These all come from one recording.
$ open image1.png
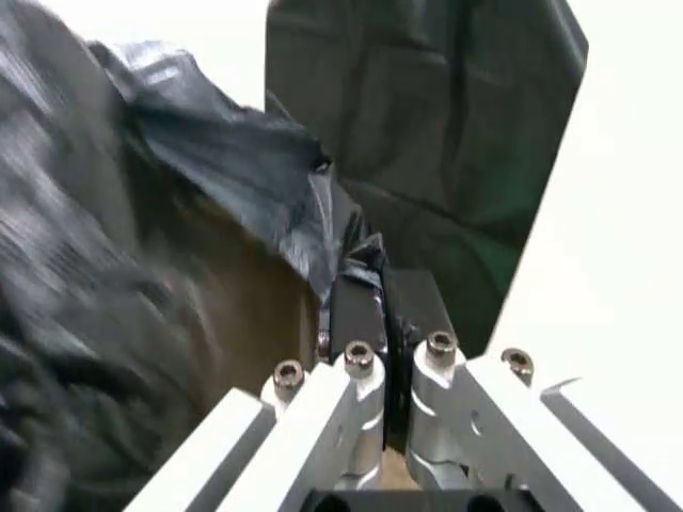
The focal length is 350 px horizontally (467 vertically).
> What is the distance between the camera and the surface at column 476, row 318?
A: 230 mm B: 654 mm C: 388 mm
C
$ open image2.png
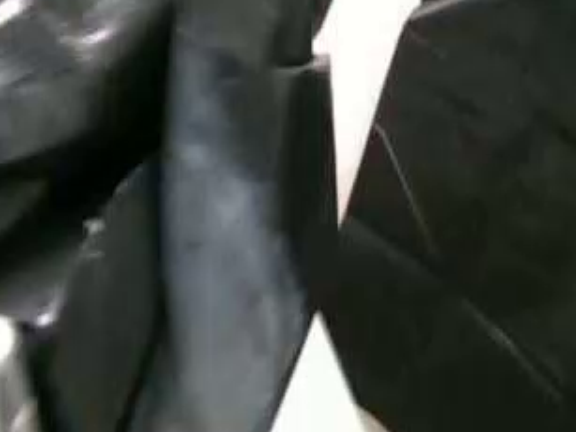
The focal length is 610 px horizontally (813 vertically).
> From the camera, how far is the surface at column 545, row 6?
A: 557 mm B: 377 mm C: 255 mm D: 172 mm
B
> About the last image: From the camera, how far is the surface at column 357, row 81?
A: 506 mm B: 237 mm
A
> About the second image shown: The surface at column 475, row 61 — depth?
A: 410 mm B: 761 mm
A
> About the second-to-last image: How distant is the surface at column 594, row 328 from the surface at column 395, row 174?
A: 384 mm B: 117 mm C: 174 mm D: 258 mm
D
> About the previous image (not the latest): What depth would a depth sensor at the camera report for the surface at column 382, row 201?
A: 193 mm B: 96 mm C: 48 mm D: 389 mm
D
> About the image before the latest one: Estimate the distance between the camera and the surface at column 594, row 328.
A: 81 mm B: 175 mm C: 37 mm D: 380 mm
D
